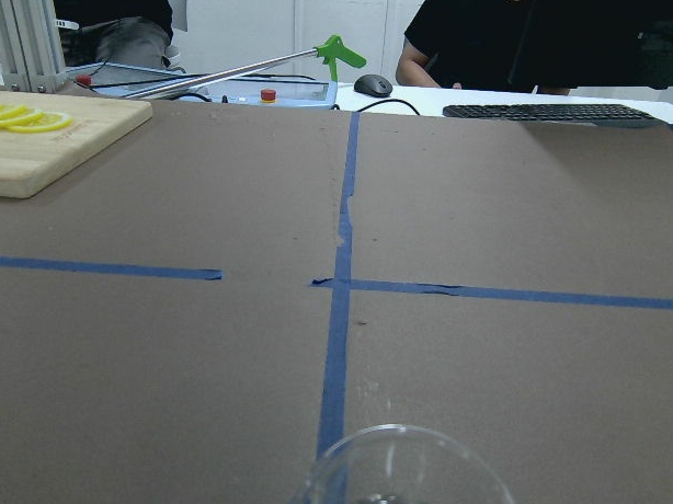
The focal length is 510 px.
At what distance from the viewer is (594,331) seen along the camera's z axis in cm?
27.6

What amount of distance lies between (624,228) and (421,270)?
0.606 ft

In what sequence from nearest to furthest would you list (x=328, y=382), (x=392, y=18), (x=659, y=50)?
1. (x=328, y=382)
2. (x=659, y=50)
3. (x=392, y=18)

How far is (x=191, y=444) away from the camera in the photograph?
0.200 metres

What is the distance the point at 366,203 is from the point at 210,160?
162 millimetres

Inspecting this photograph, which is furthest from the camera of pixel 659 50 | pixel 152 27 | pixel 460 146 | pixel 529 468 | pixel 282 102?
pixel 152 27

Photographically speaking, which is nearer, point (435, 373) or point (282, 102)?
point (435, 373)

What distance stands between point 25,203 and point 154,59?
49.93 inches

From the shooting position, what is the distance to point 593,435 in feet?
0.702

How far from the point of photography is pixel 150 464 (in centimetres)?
19.1

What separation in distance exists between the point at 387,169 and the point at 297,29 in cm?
215.0

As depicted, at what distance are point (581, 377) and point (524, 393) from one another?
34 mm

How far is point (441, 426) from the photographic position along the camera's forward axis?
0.214 meters

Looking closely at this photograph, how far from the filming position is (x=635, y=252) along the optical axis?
0.358 meters

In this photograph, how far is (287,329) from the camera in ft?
0.866

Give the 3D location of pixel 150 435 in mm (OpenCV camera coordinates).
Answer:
(-74, 73, 202)

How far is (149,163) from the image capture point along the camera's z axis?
0.457m

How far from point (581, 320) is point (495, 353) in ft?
0.212

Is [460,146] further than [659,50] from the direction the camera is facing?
No

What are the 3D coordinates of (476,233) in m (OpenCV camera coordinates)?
(0.102, -0.013, 0.370)

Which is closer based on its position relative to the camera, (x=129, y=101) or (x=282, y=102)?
(x=129, y=101)

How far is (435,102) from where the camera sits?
45.60 inches

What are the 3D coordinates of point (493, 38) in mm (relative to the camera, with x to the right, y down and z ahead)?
(446, -605, 1429)
